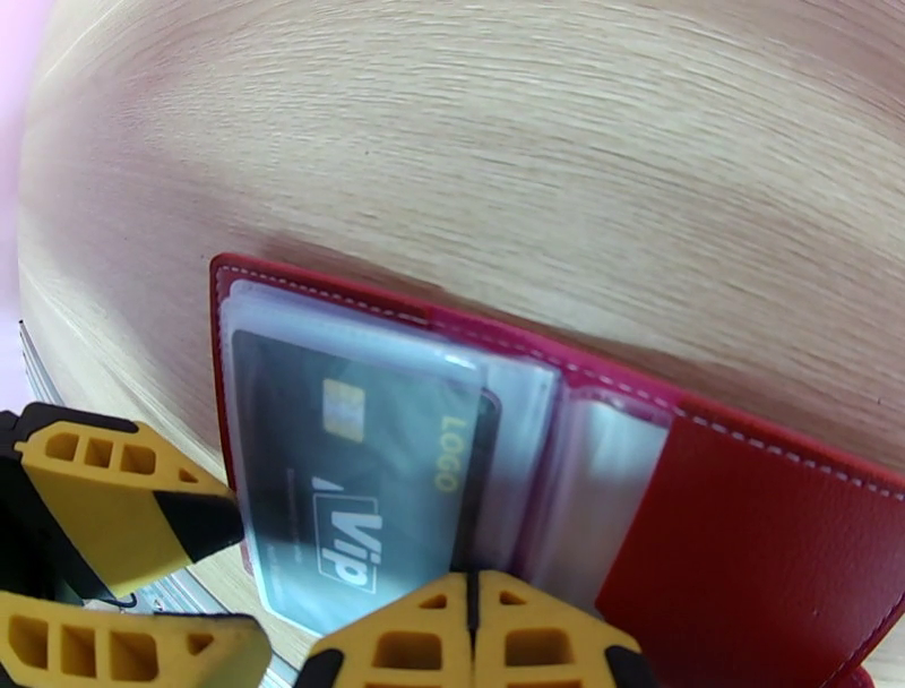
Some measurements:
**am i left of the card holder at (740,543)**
yes

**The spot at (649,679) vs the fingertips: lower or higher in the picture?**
lower

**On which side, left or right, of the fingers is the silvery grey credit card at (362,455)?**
left

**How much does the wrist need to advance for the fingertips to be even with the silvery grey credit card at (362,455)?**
1 centimetre

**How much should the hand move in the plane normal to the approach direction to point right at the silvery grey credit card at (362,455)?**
left 2.3 cm; up 2.8 cm

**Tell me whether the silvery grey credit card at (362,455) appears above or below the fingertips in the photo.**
above

